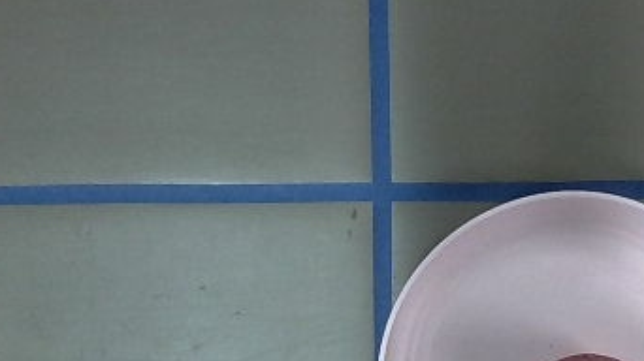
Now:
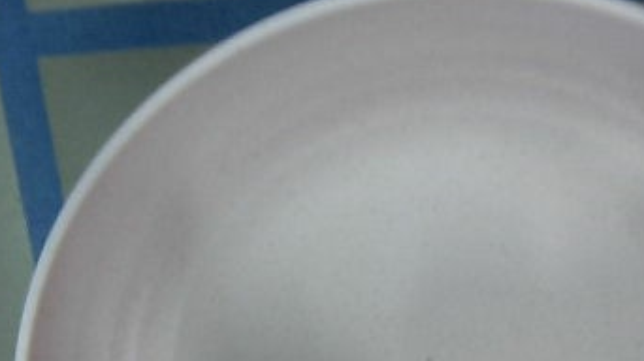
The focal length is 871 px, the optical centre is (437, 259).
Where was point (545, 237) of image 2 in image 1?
[603, 293]
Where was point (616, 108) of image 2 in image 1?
[638, 241]
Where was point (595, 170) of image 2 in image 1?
[627, 265]
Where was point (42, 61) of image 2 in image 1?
[394, 203]
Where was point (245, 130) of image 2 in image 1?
[485, 240]
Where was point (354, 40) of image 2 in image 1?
[537, 208]
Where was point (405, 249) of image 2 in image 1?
[543, 294]
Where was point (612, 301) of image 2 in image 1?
[630, 323]
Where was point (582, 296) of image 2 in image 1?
[617, 320]
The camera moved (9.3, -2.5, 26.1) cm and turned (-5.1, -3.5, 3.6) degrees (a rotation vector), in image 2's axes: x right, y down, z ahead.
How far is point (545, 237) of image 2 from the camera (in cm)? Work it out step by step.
Match in image 1: (603, 293)
Lens distortion: small
With the camera's turn undone = (603, 293) rotated by (5.1, 3.5, -3.6) degrees = (658, 203)
Parallax in x = 658 - 545 = 113 px
Pixels from centre = 658 - 437 = 221 px
Depth = (focal length * move right - pixels from centre * move ahead) / parallax = (871 * 9.3 - 221 * 26.1) / 113 = (8100.3 - 5768.1) / 113 = 2332.2 / 113 = 20.6 cm
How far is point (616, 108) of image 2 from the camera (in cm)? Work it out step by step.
Match in image 1: (638, 241)
Lens distortion: small
With the camera's turn undone = (638, 241) rotated by (5.1, 3.5, -3.6) degrees = (692, 148)
Parallax in x = 692 - 616 = 76 px
Pixels from centre = 692 - 437 = 255 px
Depth = (focal length * move right - pixels from centre * move ahead) / parallax = (871 * 9.3 - 255 * 26.1) / 76 = (8100.3 - 6655.5) / 76 = 1444.8 / 76 = 19.0 cm
